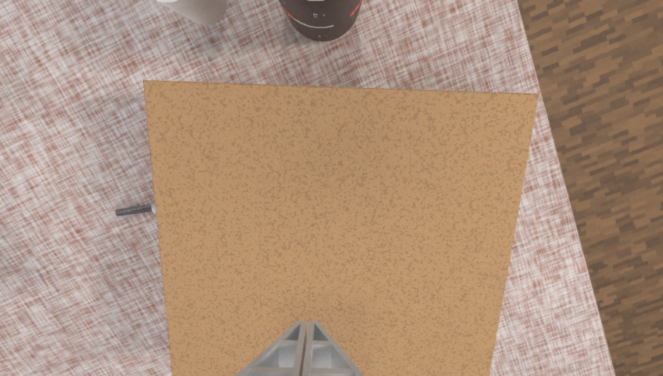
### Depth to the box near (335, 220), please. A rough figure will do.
approximately 21 cm

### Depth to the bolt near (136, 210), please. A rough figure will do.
approximately 28 cm

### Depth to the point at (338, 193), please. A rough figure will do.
approximately 21 cm

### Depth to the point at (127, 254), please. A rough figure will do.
approximately 30 cm

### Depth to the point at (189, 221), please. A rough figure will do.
approximately 21 cm

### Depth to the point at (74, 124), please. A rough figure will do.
approximately 27 cm

